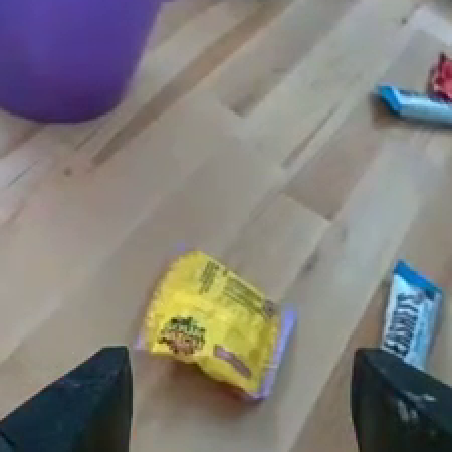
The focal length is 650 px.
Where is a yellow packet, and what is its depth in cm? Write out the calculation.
Position in the image: (217, 326)
Opposite edges: (156, 293), (281, 352)
Size in the image = sqrt((281 - 156)^2 + (352 - 293)^2) = 138 px
Physical size ≈ 7.2 cm
Depth = focal length * physical size / size in the image = 650 * 7.2 / 138 = 33.9 cm
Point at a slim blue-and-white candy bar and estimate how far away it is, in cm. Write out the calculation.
Position in the image: (414, 300)
Opposite edges: (386, 311), (437, 320)
Size in the image = sqrt((437 - 386)^2 + (320 - 311)^2) = 52 px
Physical size ≈ 3.0 cm
Depth = focal length * physical size / size in the image = 650 * 3.0 / 52 = 37.5 cm
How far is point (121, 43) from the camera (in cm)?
36.8
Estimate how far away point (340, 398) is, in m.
0.34
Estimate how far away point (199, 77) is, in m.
0.47
